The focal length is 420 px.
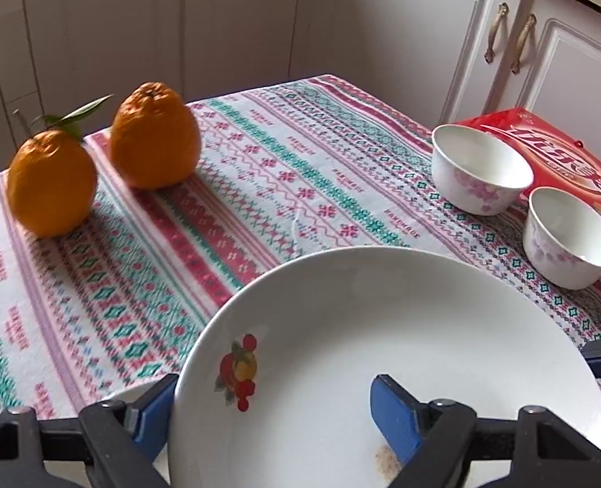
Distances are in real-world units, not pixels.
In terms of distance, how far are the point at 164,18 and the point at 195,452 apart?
1.004 meters

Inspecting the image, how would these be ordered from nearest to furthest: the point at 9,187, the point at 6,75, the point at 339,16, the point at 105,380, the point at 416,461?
the point at 416,461, the point at 105,380, the point at 9,187, the point at 6,75, the point at 339,16

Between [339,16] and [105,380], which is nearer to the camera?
[105,380]

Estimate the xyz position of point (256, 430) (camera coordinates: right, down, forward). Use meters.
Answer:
(-0.015, 0.067, 0.140)

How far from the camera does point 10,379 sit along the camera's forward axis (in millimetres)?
205

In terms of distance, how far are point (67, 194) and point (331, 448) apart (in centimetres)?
25.4

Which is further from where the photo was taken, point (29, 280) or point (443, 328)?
point (29, 280)

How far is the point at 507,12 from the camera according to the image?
682 mm

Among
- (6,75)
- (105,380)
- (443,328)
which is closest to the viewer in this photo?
(443,328)

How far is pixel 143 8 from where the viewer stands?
2.647ft

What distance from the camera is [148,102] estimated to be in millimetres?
295

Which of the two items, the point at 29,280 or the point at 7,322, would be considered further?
the point at 29,280

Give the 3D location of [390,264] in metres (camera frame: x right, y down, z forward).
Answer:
(0.041, 0.009, 0.186)

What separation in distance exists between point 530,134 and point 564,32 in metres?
0.282

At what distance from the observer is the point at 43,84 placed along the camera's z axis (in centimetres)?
74.7

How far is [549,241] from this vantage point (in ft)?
1.003

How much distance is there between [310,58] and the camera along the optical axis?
117.4 cm

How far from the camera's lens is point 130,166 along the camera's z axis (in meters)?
0.312

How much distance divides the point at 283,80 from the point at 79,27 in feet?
2.229

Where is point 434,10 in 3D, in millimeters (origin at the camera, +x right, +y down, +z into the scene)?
(305, -532, 809)

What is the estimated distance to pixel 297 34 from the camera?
1.161 metres

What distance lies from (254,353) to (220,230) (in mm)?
182
